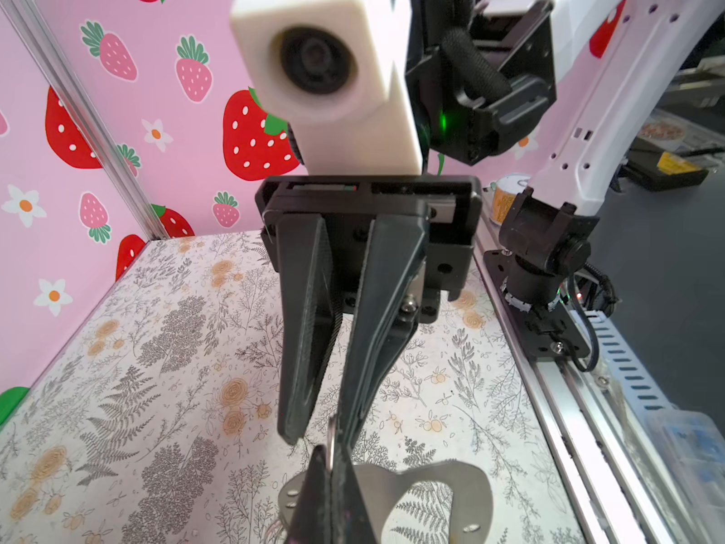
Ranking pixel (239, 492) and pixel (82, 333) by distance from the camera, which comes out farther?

Pixel (82, 333)

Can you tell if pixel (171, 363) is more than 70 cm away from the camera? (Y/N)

N

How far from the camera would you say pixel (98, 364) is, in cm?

Approx. 44 cm

